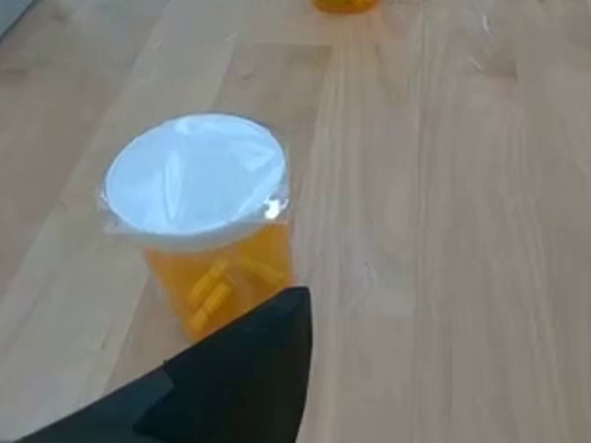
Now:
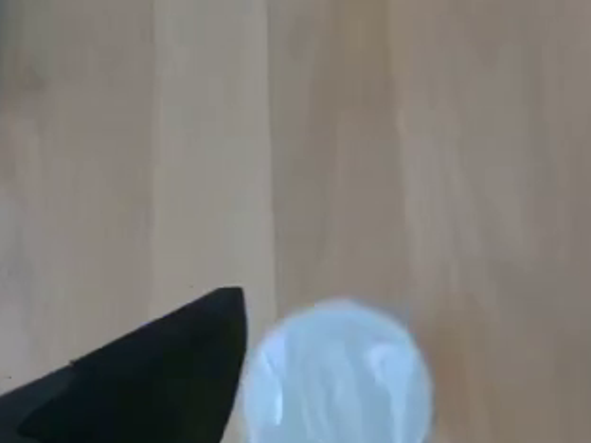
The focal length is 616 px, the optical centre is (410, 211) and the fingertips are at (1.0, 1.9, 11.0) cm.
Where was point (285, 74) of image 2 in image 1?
[231, 94]
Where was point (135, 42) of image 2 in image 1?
[117, 62]
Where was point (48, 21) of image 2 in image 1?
[50, 42]
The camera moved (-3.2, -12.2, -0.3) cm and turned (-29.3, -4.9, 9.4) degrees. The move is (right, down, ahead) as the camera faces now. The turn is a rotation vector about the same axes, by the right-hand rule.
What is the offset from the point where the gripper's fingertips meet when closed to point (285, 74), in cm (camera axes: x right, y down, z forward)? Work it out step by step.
In image 1: (231, 94)
Lens distortion: small
With the camera's turn undone = (231, 94) rotated by (29.3, 4.9, -9.4) degrees = (199, -257)
Disparity in y = -257 − 74 = -331 px
Pixels from centre = -257 − 211 = -468 px
Depth = (focal length × move down − pixels from centre × move ahead) / disparity = (616 × (-12.2) − (-468) × (-0.3)) / (-331) = (-7515.2 − 140.4) / (-331) = -7655.6 / (-331) = 23.1 cm
Right of the camera = (x − centre x) × depth / focal length = (285 − 410) × 23.1 / 616 = -4.7 cm
Down from the camera = (y − centre y) × depth / focal length = (74 − 211) × 23.1 / 616 = -5.1 cm
Offset = (right, down, depth) − fingertips = (-4.7, -5.1, 23.1) − (1.0, 1.9, 11.0) = (-5.7, -7.0, 12.1) cm
Between the fingers? no
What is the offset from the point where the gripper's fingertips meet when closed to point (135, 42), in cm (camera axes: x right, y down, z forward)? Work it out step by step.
In image 1: (117, 62)
Lens distortion: small
With the camera's turn undone = (117, 62) rotated by (29.3, 4.9, -9.4) degrees = (53, -273)
Disparity in y = -273 − 42 = -315 px
Pixels from centre = -273 − 211 = -484 px
Depth = (focal length × move down − pixels from centre × move ahead) / disparity = (616 × (-12.2) − (-484) × (-0.3)) / (-315) = (-7515.2 − 145.2) / (-315) = -7660.4 / (-315) = 24.3 cm
Right of the camera ≈ -11.0 cm
Down from the camera ≈ -6.7 cm
Offset = (right, down, depth) − fingertips = (-11.0, -6.7, 24.3) − (1.0, 1.9, 11.0) = (-12.0, -8.6, 13.3) cm
Between the fingers? no
